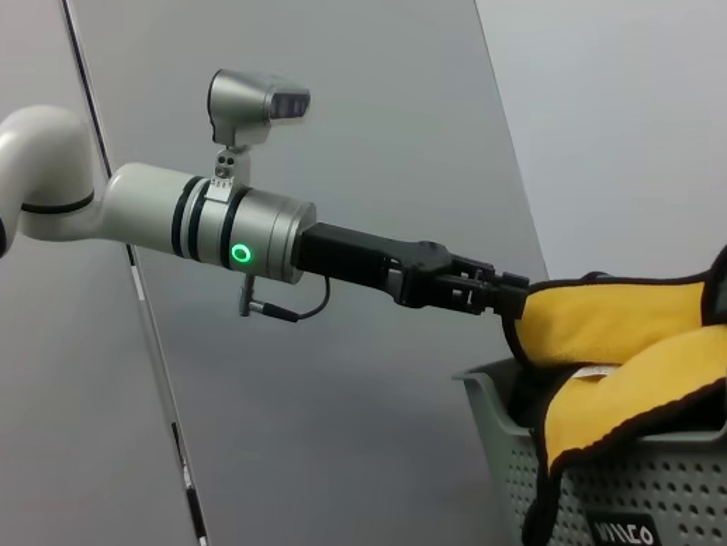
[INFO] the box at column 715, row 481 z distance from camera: 396 mm
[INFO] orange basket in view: No
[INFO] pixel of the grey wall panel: column 324, row 87
